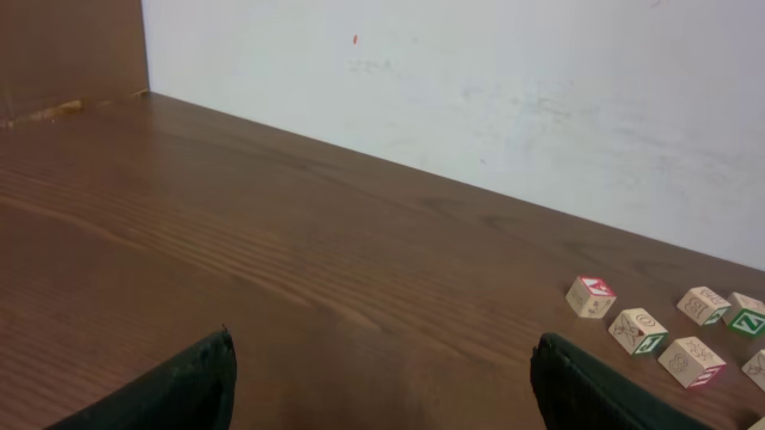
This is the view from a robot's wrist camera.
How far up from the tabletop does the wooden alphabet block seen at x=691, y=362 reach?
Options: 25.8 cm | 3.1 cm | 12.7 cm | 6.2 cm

3.1 cm

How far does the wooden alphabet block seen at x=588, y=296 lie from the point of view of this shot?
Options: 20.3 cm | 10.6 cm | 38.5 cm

38.5 cm

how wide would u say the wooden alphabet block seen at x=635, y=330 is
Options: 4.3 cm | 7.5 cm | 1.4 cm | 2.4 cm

4.3 cm

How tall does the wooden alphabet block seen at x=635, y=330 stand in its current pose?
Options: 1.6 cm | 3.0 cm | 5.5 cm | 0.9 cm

3.0 cm

